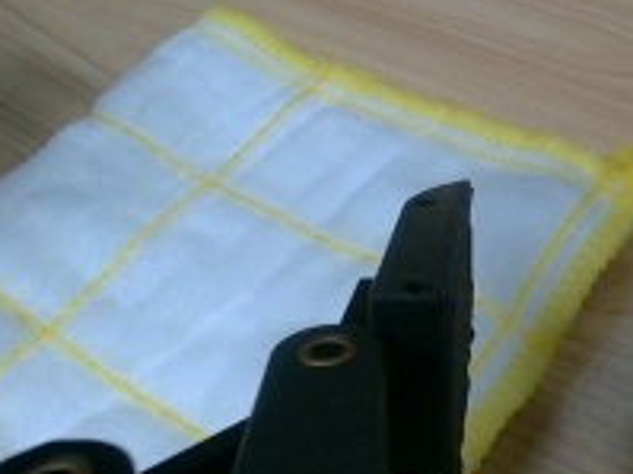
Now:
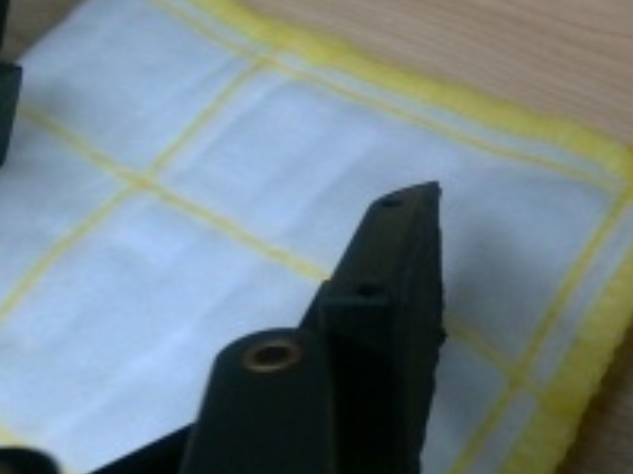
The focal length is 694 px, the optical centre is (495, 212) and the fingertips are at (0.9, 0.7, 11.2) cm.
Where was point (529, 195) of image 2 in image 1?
[520, 188]
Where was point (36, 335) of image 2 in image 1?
[129, 296]
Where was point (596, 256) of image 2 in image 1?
[569, 231]
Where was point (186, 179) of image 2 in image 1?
[246, 180]
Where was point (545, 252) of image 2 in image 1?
[529, 226]
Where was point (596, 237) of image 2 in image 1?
[570, 216]
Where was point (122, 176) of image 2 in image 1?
[195, 177]
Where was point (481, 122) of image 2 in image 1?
[485, 137]
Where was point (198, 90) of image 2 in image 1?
[257, 111]
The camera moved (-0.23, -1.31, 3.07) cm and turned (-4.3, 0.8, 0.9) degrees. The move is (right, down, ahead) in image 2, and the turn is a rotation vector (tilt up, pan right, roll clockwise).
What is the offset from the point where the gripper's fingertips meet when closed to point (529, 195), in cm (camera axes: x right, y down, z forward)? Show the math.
In image 1: (520, 188)
Lens distortion: small
Corrected for the turn = (520, 188) rotated by (4.3, -0.8, -0.9) degrees = (510, 135)
Parallax in y = 135 - 195 = -60 px
Pixels from centre = 135 - 212 = -77 px
Depth = (focal length * move down - pixels from centre * move ahead) / parallax = (694 * (-1.31) - (-77) * 3.07) / (-60) = (-909.14 - (-236.39)) / (-60) = -672.75 / (-60) = 11.2 cm
Right of the camera = (x - centre x) * depth / focal length = (529 - 495) * 11.2 / 694 = 0.5 cm
Down from the camera = (y - centre y) * depth / focal length = (195 - 212) * 11.2 / 694 = -0.3 cm
Offset = (right, down, depth) - fingertips = (0.5, -0.3, 11.2) - (0.9, 0.7, 11.2) = (-0.4, -1.0, 0.0) cm
Between the fingers? yes
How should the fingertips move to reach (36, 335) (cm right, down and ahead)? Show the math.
In image 1: (129, 296)
Lens distortion: small
Corrected for the turn = (129, 296) rotated by (4.3, -0.8, -0.9) degrees = (120, 250)
Parallax in y = 250 - 335 = -85 px
Pixels from centre = 250 - 212 = 38 px
Depth = (focal length * move down - pixels from centre * move ahead) / parallax = (694 * (-1.31) - 38 * 3.07) / (-85) = (-909.14 - 116.66) / (-85) = -1025.8 / (-85) = 12.1 cm
Right of the camera = (x - centre x) * depth / focal length = (36 - 495) * 12.1 / 694 = -8.0 cm
Down from the camera = (y - centre y) * depth / focal length = (335 - 212) * 12.1 / 694 = 2.1 cm
Offset = (right, down, depth) - fingertips = (-8.0, 2.1, 12.1) - (0.9, 0.7, 11.2) = (-8.9, 1.4, 0.9) cm
Between the fingers? no
